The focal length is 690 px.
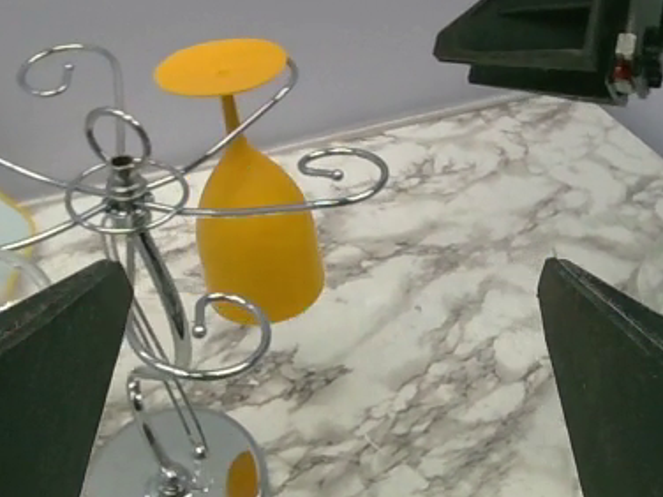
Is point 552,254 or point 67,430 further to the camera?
point 552,254

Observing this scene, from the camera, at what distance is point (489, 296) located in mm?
737

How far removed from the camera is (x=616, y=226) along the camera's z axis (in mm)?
828

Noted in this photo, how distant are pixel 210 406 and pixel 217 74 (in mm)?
343

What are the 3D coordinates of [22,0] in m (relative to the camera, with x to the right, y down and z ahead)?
(-0.288, -0.231, 0.637)

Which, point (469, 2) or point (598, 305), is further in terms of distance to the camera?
point (469, 2)

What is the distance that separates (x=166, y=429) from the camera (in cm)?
58.8

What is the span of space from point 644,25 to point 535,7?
0.049m

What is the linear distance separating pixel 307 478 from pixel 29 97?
466 millimetres

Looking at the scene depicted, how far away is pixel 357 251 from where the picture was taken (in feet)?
2.527

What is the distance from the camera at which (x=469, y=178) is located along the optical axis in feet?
2.861

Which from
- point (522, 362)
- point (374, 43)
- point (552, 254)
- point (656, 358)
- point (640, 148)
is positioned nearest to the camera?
point (656, 358)

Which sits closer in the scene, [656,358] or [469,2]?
[656,358]

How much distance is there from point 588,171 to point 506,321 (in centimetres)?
30.4

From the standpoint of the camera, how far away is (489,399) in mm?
649

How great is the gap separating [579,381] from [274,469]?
500 millimetres

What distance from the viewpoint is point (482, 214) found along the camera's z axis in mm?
827

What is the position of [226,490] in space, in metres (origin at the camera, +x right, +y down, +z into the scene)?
(-0.081, 0.187, 0.559)

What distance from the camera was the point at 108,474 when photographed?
562mm

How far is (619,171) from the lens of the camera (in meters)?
0.906

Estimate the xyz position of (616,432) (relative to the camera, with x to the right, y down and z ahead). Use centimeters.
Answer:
(4.4, 2.8, 10.7)

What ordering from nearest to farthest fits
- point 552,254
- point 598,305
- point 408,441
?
point 598,305 → point 408,441 → point 552,254

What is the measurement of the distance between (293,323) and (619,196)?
0.466m
